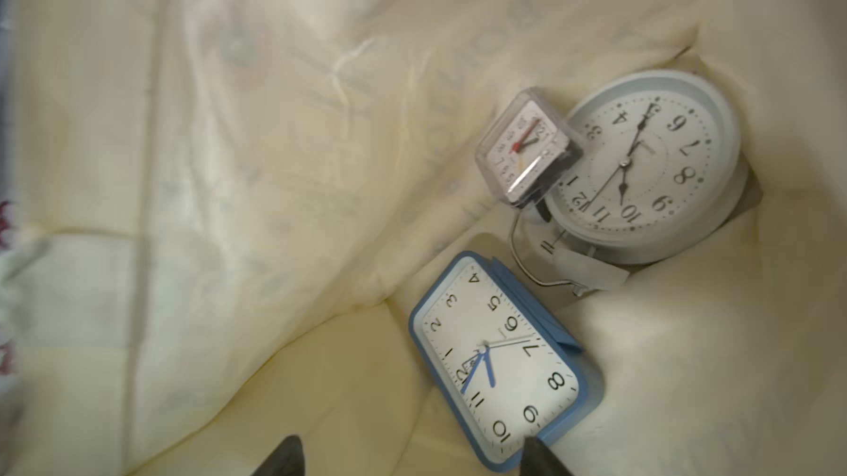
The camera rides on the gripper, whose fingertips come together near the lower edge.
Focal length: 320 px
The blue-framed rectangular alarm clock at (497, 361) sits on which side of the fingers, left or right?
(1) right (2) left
(1)
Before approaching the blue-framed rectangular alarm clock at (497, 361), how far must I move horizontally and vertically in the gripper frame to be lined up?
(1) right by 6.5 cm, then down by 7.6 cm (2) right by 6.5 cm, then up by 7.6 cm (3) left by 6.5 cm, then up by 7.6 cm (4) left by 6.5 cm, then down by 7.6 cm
(1)
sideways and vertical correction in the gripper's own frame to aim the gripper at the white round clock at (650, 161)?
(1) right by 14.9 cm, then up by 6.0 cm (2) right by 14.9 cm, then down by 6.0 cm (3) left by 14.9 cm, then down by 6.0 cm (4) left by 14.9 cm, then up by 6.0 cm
(1)
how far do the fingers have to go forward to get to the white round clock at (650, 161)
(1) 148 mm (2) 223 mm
(1)
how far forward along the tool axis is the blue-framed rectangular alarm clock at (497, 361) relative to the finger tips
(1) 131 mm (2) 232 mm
(1)
